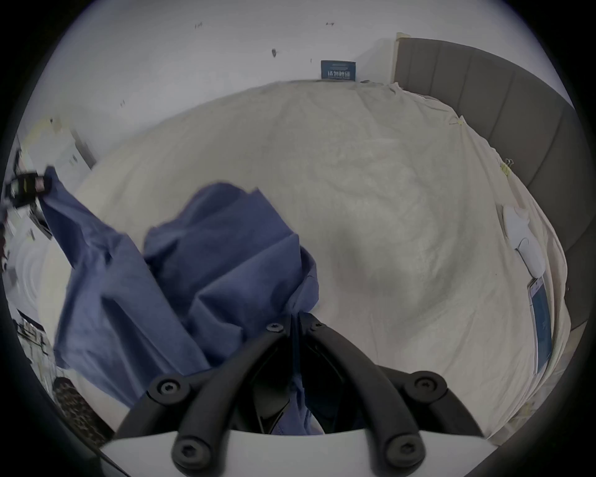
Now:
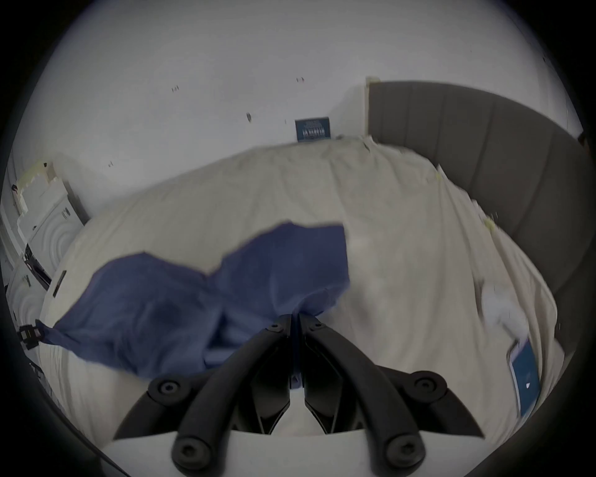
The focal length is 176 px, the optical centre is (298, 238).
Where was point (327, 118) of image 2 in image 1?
[354, 63]
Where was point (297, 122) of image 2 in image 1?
[323, 62]
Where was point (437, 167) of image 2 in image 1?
[459, 116]
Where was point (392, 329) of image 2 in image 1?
[425, 210]
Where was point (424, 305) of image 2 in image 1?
[451, 200]
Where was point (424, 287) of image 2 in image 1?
[449, 186]
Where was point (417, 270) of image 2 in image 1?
[442, 173]
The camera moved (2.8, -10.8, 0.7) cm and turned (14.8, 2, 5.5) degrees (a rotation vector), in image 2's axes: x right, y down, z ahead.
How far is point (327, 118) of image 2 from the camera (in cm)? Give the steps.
In image 1: (354, 63)
Lens distortion: too large to triangulate
Depth ≈ 77.9 cm
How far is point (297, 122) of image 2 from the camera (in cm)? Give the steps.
In image 1: (323, 62)
Lens distortion: too large to triangulate
Depth ≈ 77.8 cm
